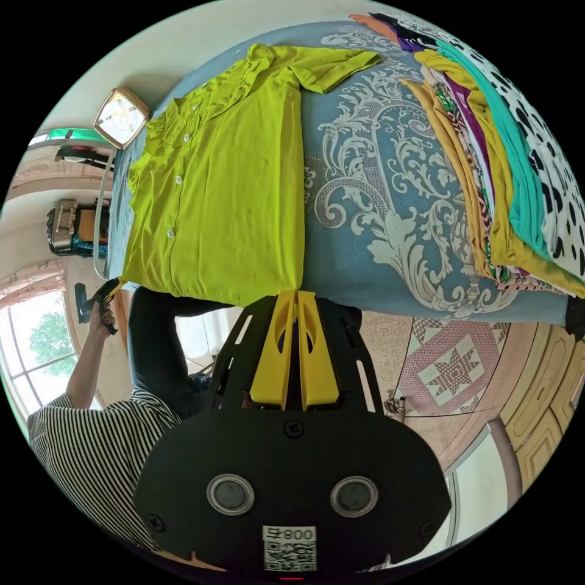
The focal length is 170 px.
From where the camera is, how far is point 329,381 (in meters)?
0.065

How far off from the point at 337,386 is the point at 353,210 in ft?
0.611

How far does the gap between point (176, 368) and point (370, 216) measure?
0.560m

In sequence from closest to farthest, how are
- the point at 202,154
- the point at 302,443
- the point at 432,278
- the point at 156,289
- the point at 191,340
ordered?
the point at 302,443 → the point at 432,278 → the point at 202,154 → the point at 156,289 → the point at 191,340

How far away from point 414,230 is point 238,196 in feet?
0.802

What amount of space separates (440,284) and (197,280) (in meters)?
0.369

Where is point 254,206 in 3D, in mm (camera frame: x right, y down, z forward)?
(-57, -130, 220)

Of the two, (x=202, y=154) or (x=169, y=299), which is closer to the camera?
(x=202, y=154)

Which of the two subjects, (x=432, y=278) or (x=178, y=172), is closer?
(x=432, y=278)

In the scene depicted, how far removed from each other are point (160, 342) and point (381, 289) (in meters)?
0.567

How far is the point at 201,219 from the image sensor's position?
265 mm

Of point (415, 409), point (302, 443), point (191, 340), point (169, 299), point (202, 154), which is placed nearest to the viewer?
point (302, 443)

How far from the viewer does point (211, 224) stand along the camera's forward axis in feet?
0.841

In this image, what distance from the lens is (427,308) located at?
0.575 ft

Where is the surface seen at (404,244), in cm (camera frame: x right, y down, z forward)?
(12.2, -5.8, 16.1)

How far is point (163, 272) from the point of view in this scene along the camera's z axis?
0.327 meters

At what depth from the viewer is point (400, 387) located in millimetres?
703

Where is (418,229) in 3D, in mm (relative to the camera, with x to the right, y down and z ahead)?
(139, -76, 153)

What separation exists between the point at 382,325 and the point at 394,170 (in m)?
0.689

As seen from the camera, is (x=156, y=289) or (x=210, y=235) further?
(x=156, y=289)

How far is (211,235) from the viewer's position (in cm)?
25.8

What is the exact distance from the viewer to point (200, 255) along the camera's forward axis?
27.2 cm

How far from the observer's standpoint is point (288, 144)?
0.181m
